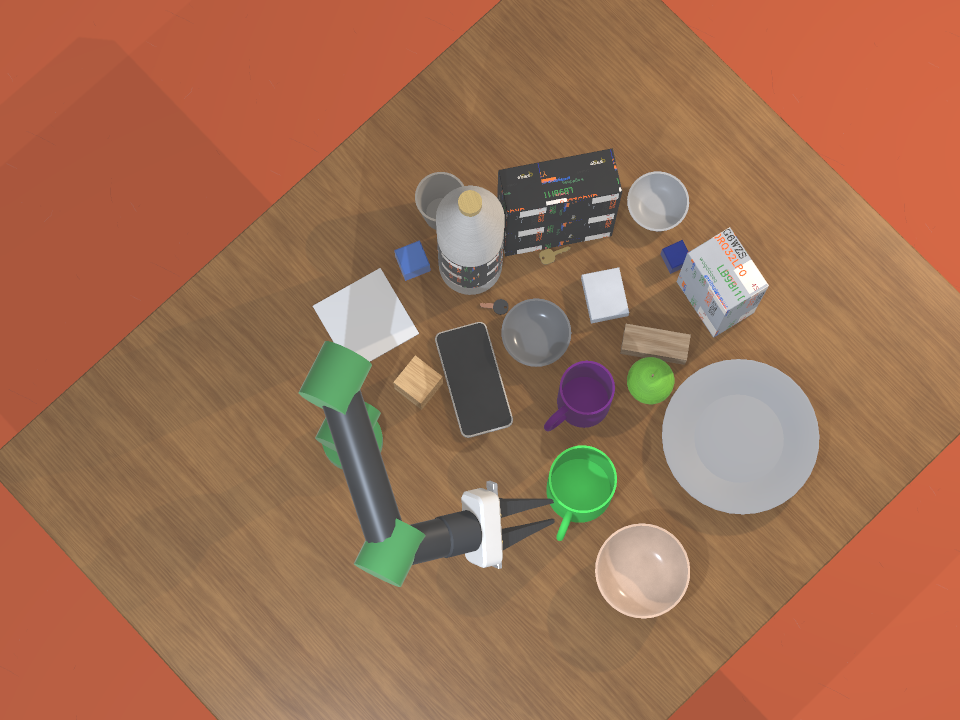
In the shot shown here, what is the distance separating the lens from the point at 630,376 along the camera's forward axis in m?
2.956

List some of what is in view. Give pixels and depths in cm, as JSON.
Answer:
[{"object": "tile", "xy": [366, 317], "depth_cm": 301.3}, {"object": "bowl", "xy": [658, 201], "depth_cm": 304.8}]

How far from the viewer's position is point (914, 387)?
2999 mm

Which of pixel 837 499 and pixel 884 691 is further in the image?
pixel 884 691

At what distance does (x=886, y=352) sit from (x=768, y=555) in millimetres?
326

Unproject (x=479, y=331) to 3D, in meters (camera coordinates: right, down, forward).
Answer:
(-0.001, -0.039, 3.005)

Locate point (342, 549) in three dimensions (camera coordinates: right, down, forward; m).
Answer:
(-0.185, 0.255, 2.951)

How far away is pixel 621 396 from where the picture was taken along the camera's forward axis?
2.995m

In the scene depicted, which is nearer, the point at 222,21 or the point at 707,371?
the point at 707,371

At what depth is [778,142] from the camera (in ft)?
10.072

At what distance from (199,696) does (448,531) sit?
506 millimetres

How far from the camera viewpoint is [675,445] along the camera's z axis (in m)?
2.965

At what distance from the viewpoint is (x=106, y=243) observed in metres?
3.744

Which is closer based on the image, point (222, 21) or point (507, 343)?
point (507, 343)

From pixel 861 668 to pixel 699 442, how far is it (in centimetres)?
80.6

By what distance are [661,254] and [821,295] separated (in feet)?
0.746

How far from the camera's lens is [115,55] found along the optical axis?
12.510 feet

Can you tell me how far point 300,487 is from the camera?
296.8 centimetres
